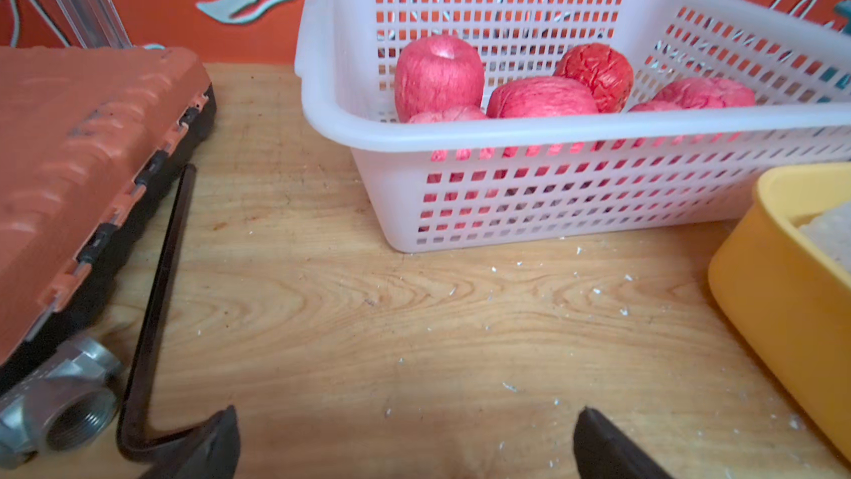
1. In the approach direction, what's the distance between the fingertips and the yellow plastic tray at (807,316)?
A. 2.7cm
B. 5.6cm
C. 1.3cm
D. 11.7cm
B. 5.6cm
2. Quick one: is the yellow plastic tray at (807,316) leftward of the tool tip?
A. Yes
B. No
B. No
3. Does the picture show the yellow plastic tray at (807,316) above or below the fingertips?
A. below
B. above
B. above
